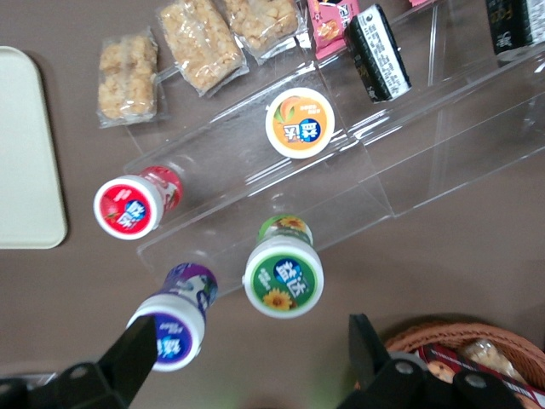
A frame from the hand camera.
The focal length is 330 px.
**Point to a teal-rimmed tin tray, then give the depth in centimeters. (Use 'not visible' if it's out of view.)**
not visible

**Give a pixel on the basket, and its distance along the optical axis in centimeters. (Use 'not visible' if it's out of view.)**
(460, 349), 45cm

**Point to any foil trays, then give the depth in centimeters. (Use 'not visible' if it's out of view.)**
not visible

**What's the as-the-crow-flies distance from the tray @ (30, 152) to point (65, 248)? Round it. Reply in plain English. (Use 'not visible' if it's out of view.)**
My estimate is 14cm.

